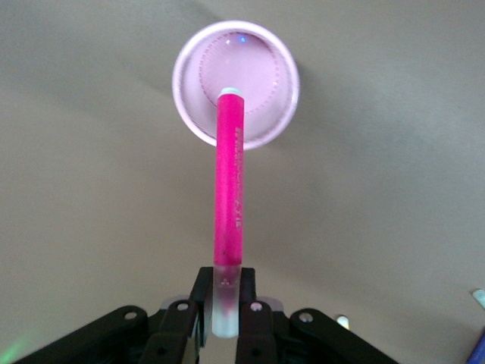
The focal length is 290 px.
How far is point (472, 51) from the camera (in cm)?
28.5
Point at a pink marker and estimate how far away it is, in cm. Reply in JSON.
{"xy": [229, 147], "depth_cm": 14.6}
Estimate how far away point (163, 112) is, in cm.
31.4
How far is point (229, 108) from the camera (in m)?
0.148
